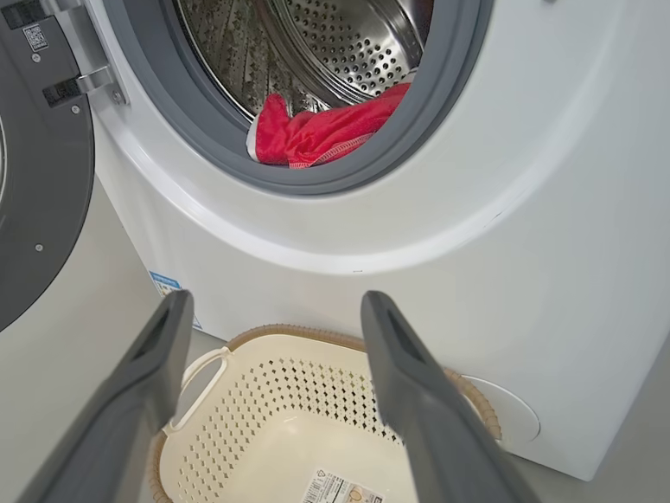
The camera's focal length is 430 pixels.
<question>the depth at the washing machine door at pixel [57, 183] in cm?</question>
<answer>Roughly 41 centimetres from the viewpoint.</answer>
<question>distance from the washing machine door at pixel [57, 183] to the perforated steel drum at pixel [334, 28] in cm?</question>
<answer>About 50 centimetres apart.</answer>
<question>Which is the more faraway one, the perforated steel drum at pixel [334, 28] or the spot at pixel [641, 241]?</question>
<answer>the perforated steel drum at pixel [334, 28]</answer>
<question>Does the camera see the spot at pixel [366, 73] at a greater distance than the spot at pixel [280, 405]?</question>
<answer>yep</answer>
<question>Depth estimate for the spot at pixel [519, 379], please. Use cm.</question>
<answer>Depth: 40 centimetres.</answer>
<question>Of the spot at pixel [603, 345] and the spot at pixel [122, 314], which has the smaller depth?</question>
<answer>The spot at pixel [603, 345] is closer to the camera.</answer>
